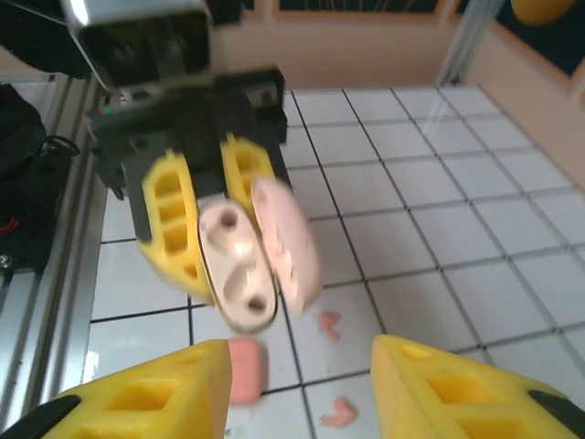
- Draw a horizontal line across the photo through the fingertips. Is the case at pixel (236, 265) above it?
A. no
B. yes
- B
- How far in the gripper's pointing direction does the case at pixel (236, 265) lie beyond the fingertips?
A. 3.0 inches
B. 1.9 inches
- B
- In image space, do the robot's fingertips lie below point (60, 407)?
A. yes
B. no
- B
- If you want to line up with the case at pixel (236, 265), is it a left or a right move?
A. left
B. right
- A
